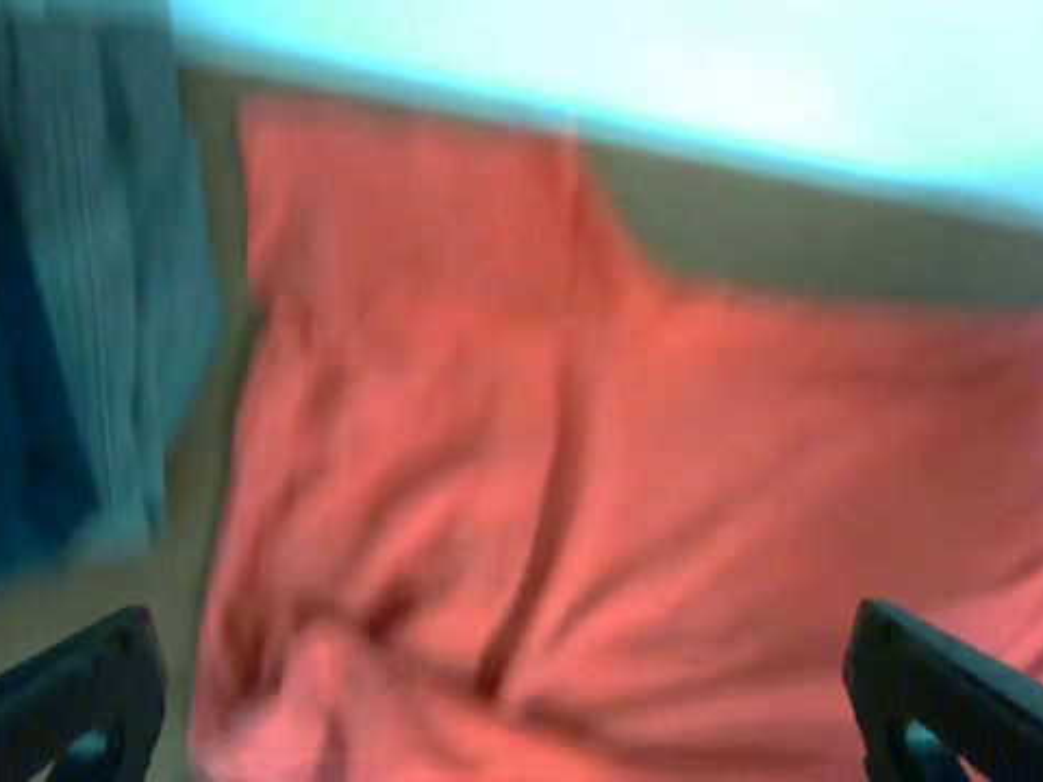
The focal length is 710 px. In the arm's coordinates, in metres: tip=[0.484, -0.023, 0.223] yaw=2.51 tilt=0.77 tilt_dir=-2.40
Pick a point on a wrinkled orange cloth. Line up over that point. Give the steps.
Wrinkled orange cloth: at (598, 468)
Going straight down, the gripper lands at: (410, 617)
Error right in the picture: about 0.088 m
Error up in the picture: about 0.071 m
Picture right, in the arm's axes = (cos(yaw), sin(yaw)) = (cos(2.51), sin(2.51)) = (-0.807, 0.590)
Picture up, in the arm's axes = (-sin(yaw), cos(yaw)) = (-0.590, -0.807)
Move = error right * picture right + error up * picture up = 0.088 * (-0.807, 0.590) + 0.071 * (-0.590, -0.807) = (-0.113, -0.005) m
New position = tip + move = (0.484, -0.023) + (-0.113, -0.005) = (0.371, -0.028) m
Length of the move = sqrt((-0.113)^2 + (-0.005)^2) = 0.113 m
Lined up before moving (within 0.02 m)? 0.113 >= 0.02, so no
